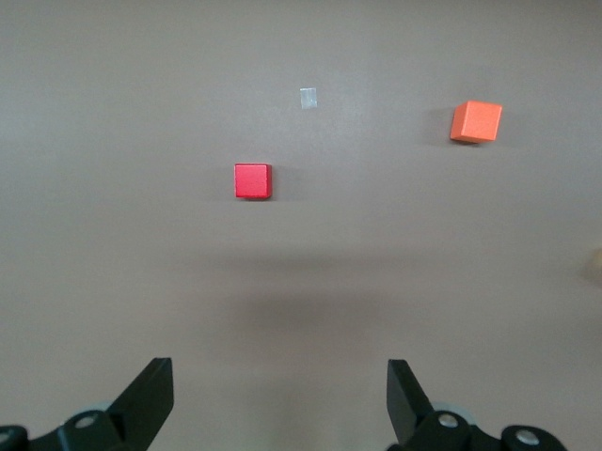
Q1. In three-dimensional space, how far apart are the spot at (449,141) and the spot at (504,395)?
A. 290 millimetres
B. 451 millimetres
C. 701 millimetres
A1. B

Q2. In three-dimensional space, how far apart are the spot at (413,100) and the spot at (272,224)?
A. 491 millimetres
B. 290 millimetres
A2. B

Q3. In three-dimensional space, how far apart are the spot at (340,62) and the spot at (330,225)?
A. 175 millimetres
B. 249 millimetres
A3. B

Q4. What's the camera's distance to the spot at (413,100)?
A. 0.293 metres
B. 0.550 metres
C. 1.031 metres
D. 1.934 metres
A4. B

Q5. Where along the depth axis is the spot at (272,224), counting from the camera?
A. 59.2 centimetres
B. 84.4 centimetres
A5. A

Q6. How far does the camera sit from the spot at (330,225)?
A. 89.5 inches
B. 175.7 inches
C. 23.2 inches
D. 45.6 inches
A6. C

